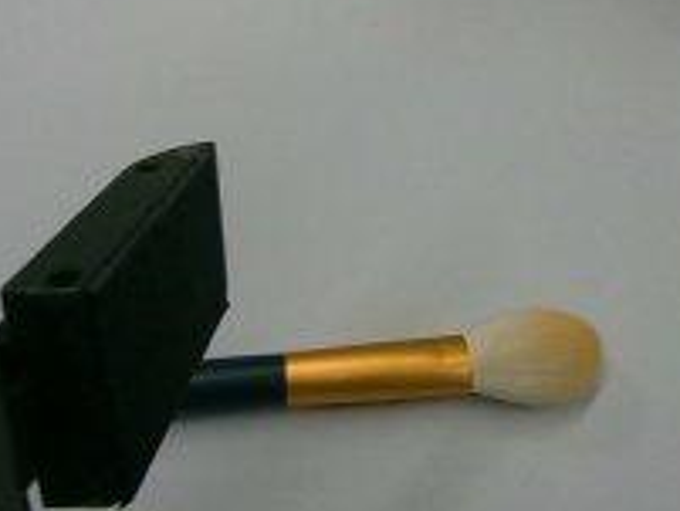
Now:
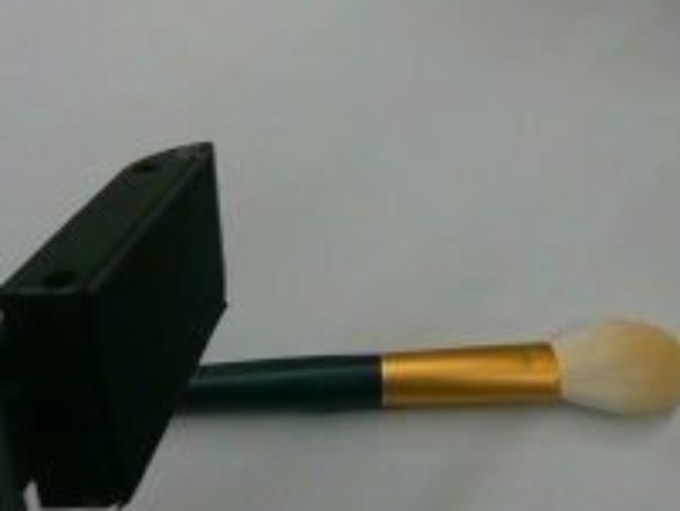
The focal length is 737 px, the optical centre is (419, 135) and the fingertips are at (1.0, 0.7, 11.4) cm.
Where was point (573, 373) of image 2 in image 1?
[485, 366]
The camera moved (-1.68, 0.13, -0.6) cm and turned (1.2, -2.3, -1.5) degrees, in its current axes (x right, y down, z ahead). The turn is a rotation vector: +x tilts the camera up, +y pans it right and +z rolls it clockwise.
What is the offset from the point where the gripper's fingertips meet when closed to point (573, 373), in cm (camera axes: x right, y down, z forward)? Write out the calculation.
Match in image 1: (485, 366)
Lens distortion: small
Corrected for the turn = (485, 366) rotated by (-1.2, 2.3, 1.5) degrees = (509, 386)
Shift in x = 509 - 573 = -64 px
Pixels from centre = 509 - 419 = 90 px
Depth = (focal length × move right - pixels from centre × move ahead) / shift = (737 × (-1.68) - 90 × (-0.6)) / (-64) = (-1238.16 - (-54)) / (-64) = -1184.16 / (-64) = 18.5 cm
Right of the camera = (x - centre x) × depth / focal length = (573 - 419) × 18.5 / 737 = 3.9 cm
Down from the camera = (y - centre y) × depth / focal length = (373 - 135) × 18.5 / 737 = 6.0 cm
Offset = (right, down, depth) - fingertips = (3.9, 6.0, 18.5) - (1.0, 0.7, 11.4) = (2.9, 5.3, 7.1) cm
Between the fingers? no
